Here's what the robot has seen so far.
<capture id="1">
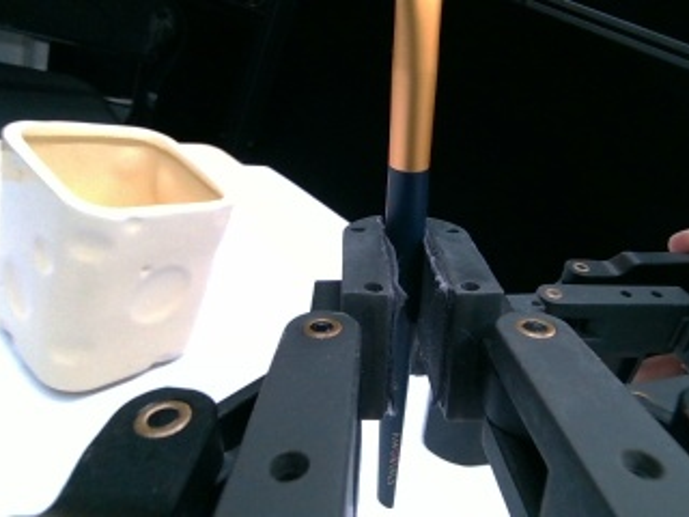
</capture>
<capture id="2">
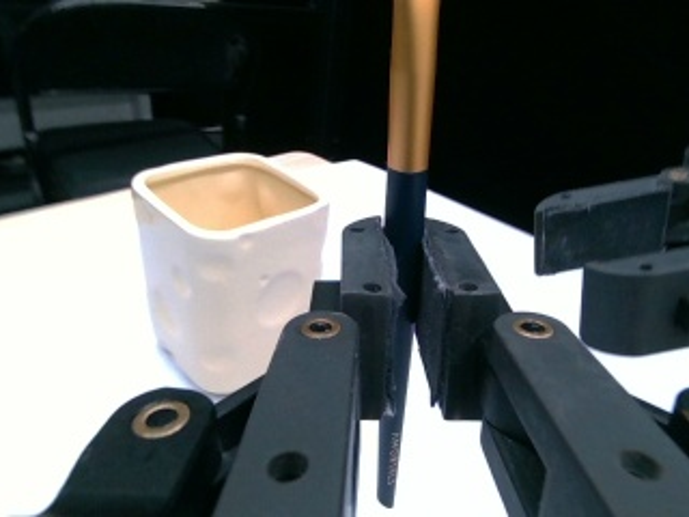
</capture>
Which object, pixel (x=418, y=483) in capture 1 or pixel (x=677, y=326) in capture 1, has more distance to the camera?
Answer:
Pixel (x=418, y=483) in capture 1.
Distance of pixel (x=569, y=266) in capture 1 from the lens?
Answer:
Approx. 15.8 cm.
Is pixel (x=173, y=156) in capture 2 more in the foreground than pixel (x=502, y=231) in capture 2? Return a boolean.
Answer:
False
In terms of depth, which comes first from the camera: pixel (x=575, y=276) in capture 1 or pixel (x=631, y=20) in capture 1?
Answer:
Pixel (x=575, y=276) in capture 1.
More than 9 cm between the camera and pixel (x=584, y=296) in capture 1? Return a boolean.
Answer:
True
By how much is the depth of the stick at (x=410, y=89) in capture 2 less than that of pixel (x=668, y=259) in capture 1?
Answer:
8.1 cm.
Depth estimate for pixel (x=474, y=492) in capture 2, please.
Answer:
Approx. 23.4 cm.
